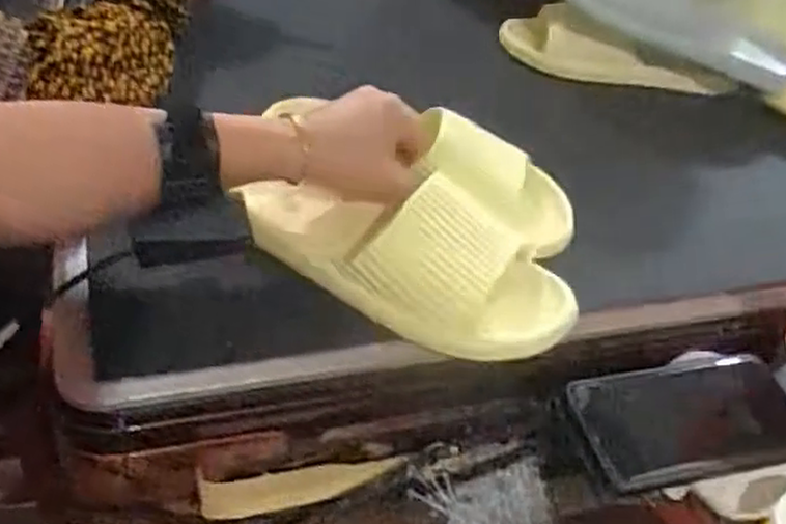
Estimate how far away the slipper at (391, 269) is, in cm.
52.7
